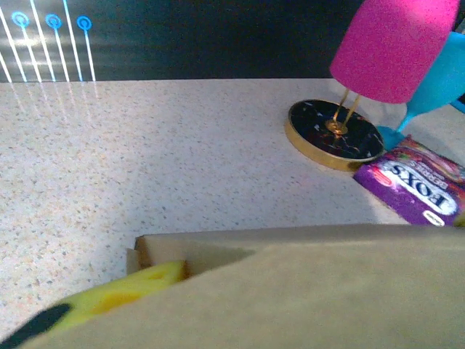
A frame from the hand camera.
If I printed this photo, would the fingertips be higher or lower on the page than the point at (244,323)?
higher
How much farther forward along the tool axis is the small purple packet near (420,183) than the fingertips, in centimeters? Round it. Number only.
26
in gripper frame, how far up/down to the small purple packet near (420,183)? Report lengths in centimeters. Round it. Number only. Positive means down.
+10
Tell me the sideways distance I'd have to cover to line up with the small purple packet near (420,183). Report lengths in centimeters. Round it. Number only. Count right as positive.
+24
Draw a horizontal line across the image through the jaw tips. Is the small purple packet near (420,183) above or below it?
above
